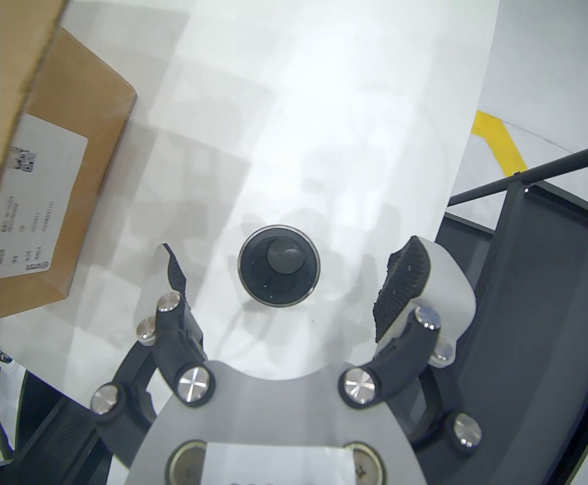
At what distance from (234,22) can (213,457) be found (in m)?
0.303

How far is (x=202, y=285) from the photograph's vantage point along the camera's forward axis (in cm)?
21.0

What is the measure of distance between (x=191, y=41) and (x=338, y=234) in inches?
9.36

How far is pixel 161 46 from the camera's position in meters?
0.207

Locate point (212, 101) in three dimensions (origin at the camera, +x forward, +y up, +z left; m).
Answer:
(0.205, 0.129, 0.069)

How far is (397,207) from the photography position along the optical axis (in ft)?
0.630

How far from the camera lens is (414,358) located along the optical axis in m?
0.066

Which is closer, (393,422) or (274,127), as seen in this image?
(393,422)

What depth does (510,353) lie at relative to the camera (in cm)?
35.5

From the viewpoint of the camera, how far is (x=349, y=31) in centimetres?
19.1

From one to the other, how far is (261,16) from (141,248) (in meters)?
0.256

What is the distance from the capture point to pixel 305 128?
0.648 feet

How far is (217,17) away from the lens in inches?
7.93

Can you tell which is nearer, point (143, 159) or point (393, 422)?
point (393, 422)

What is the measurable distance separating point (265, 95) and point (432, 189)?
17.5 cm

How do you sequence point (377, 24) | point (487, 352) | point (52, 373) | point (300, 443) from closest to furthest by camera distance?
point (300, 443) → point (377, 24) → point (52, 373) → point (487, 352)

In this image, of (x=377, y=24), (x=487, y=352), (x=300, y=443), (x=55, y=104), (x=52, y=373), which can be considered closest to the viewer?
(x=300, y=443)

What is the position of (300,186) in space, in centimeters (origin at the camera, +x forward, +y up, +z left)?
(19.9, 4.5, -1.3)

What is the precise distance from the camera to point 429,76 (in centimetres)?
18.6

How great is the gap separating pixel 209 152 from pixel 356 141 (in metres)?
0.137

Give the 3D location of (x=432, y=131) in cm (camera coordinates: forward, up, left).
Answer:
(18.7, 9.5, -13.2)

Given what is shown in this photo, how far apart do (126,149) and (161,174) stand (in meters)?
0.048

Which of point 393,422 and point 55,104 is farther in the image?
point 55,104
